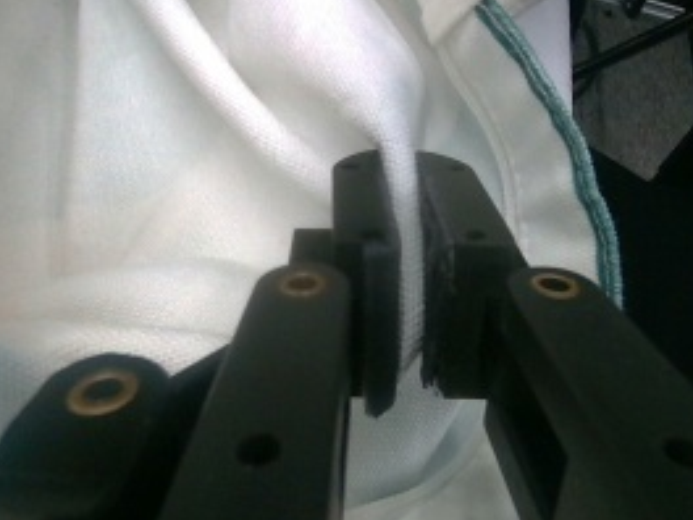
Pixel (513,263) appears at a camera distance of 84 mm.
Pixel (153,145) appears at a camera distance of 165 mm.
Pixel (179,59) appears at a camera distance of 157 mm.
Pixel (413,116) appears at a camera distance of 123 mm.
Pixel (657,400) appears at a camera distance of 58 mm.
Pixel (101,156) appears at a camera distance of 164 mm.
